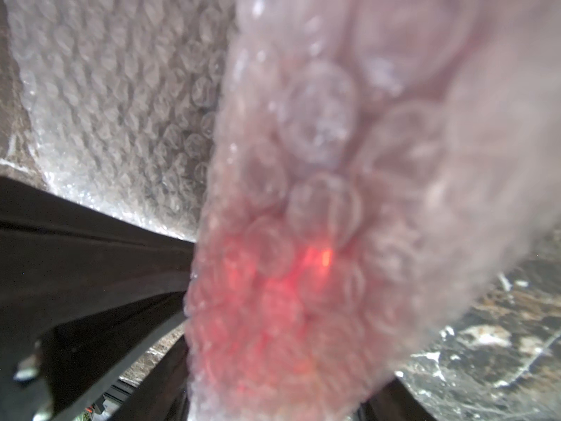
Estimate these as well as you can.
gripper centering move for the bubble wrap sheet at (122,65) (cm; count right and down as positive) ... -6.1, -9.4
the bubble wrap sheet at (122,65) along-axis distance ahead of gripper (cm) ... 4.7
